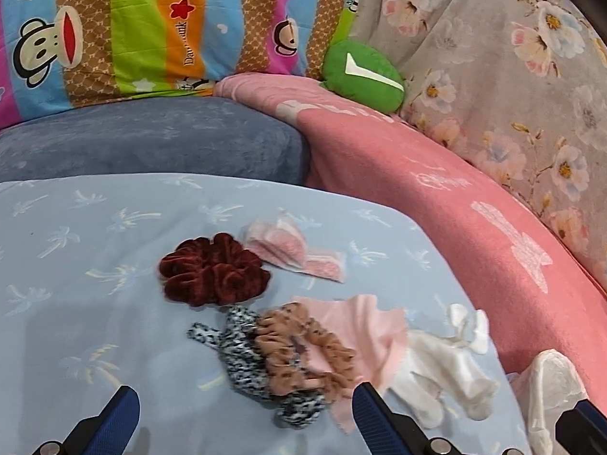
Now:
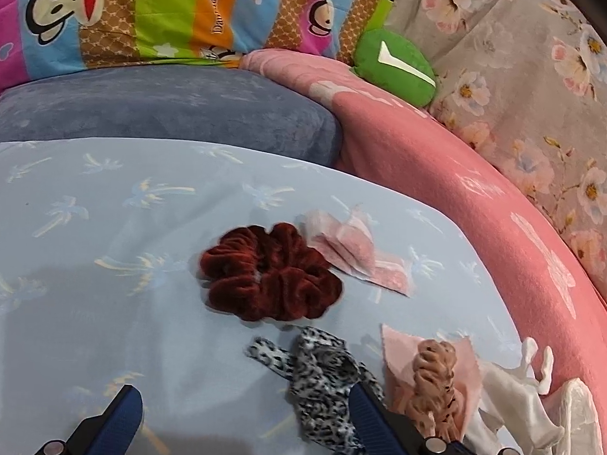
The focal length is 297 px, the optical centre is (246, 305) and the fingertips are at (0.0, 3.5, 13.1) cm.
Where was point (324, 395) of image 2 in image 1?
[244, 353]
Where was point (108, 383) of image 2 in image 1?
[92, 352]
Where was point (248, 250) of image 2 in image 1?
[193, 255]
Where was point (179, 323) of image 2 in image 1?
[144, 311]
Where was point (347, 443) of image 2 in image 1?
[267, 389]
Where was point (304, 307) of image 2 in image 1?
[232, 292]
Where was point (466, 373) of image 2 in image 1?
[387, 339]
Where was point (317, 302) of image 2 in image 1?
[243, 288]
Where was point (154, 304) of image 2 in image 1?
[127, 299]
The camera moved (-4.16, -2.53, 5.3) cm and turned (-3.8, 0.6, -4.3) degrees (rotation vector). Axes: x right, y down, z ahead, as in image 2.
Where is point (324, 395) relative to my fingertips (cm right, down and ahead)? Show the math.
Same point in image 1: (244, 353)
Lens distortion: small
With the camera's turn undone = (244, 353) rotated by (3.8, -0.6, 4.3) degrees = (238, 333)
Parallax in x = 238 - 324 = -86 px
Pixels from centre = 238 - 246 = -8 px
Depth = (focal length * move right - pixels from centre * move ahead) / parallax = (297 * (-4.16) - (-8) * 5.3) / (-86) = (-1235.52 - (-42.4)) / (-86) = -1193.12 / (-86) = 13.9 cm
Right of the camera: about 3.9 cm
Down from the camera: about 4.5 cm
From the fingertips = (right, down, depth) - fingertips = (3.9, 4.5, 13.9) - (0.0, 3.5, 13.1) = (3.9, 1.0, 0.8) cm
Is that point where the fingertips would close? maybe
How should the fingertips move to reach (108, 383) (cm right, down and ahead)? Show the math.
Same point in image 1: (92, 352)
Lens distortion: significant, but it mostly cancels in the depth
With the camera's turn undone = (92, 352) rotated by (3.8, -0.6, 4.3) degrees = (87, 320)
Parallax in y = 320 - 383 = -63 px
Pixels from centre = 320 - 305 = 15 px
Depth = (focal length * move down - pixels from centre * move ahead) / parallax = (297 * (-2.53) - 15 * 5.3) / (-63) = (-751.41 - 79.5) / (-63) = -830.91 / (-63) = 13.2 cm
Right of the camera: about -6.9 cm
Down from the camera: about 3.9 cm
From the fingertips = (right, down, depth) - fingertips = (-6.9, 3.9, 13.2) - (0.0, 3.5, 13.1) = (-6.9, 0.4, 0.1) cm
Is that point where the fingertips would close? no
